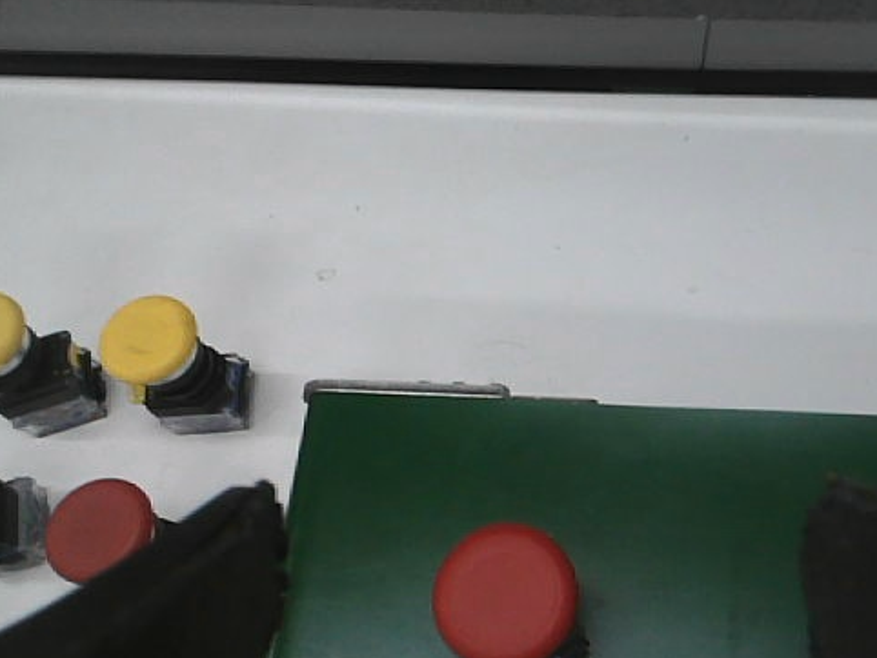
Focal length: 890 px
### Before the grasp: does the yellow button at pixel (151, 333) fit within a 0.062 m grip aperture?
Yes

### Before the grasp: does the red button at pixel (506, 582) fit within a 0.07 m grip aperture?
Yes

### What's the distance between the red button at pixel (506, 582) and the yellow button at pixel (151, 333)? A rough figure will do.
Around 0.18 m

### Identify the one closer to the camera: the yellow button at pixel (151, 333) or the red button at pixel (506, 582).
The red button

